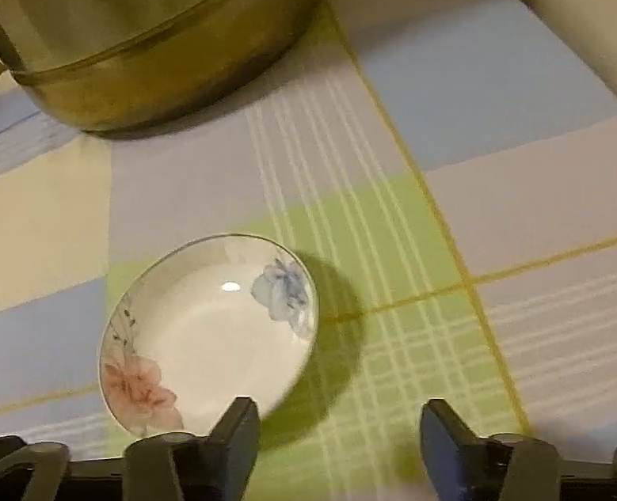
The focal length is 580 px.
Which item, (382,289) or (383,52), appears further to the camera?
(383,52)

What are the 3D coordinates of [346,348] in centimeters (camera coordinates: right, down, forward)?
(1.6, 4.1, 24.3)

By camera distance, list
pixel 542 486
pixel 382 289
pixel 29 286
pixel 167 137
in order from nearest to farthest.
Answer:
pixel 542 486, pixel 382 289, pixel 29 286, pixel 167 137

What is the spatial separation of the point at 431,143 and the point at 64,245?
0.226 meters

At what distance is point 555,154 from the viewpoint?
0.882 feet

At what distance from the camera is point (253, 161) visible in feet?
1.096

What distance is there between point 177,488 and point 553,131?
262 millimetres

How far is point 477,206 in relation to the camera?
26.5cm

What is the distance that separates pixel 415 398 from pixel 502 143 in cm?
14.0

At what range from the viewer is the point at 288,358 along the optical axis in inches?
9.47

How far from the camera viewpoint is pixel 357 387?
0.231m

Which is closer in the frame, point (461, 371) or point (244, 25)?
point (461, 371)

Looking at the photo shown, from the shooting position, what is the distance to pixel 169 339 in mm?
270

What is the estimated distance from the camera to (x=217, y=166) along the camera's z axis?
34.2 centimetres

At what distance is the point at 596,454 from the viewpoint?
0.599 ft

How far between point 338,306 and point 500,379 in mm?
78

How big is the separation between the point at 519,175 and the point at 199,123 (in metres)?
0.206

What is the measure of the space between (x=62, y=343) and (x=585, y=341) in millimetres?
256

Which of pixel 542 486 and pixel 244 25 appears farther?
pixel 244 25

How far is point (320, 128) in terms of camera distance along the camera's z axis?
0.333 m

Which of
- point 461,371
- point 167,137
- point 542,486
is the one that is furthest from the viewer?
point 167,137

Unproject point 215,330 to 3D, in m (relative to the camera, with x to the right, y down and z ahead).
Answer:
(-0.042, 0.036, 0.267)

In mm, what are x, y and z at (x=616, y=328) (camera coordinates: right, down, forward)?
(120, 30, 208)
